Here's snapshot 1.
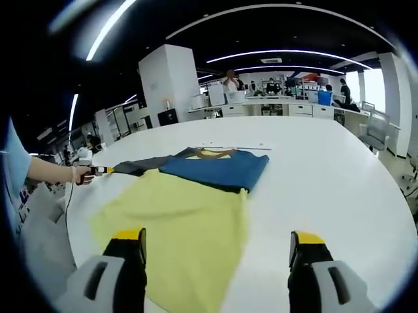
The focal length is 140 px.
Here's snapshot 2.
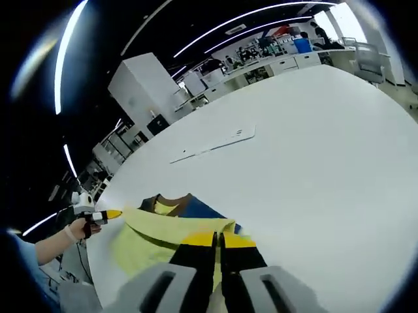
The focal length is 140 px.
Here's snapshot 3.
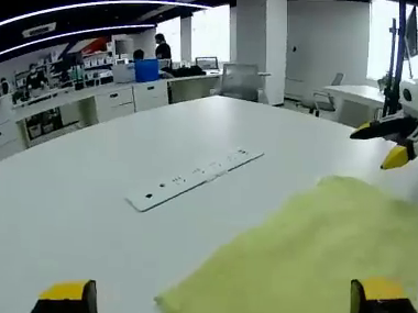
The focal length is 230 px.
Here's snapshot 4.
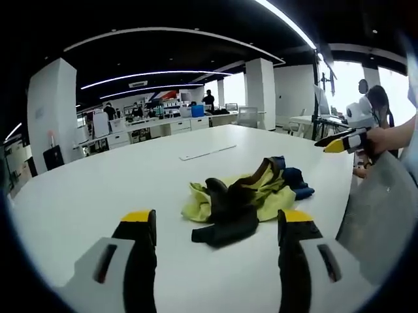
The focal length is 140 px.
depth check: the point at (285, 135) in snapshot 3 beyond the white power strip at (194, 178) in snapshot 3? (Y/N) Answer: Y
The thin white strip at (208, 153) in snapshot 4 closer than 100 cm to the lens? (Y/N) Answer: Y
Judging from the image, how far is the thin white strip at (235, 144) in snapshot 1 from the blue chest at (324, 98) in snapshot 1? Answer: Best guess: 220.1 cm.
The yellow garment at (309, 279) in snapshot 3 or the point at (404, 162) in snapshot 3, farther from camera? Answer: The point at (404, 162) in snapshot 3 is more distant.
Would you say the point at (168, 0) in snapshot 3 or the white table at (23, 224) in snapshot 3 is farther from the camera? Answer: That's the point at (168, 0) in snapshot 3.
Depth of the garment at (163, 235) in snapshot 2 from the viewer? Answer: Looks like 17.7 cm.
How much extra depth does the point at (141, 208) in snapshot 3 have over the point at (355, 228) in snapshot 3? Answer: Just about 6.4 cm.
